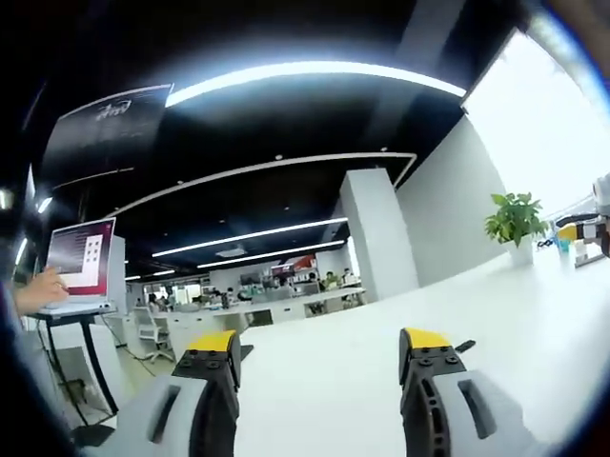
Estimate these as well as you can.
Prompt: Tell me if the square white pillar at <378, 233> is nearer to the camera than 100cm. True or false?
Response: false

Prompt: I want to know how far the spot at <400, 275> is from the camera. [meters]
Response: 2.556m

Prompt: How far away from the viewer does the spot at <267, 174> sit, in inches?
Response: 103.7in

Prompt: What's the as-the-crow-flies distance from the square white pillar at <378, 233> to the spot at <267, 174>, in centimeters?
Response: 173.0cm

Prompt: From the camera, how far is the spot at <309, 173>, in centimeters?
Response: 281.1cm

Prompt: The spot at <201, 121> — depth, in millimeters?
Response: 1540mm

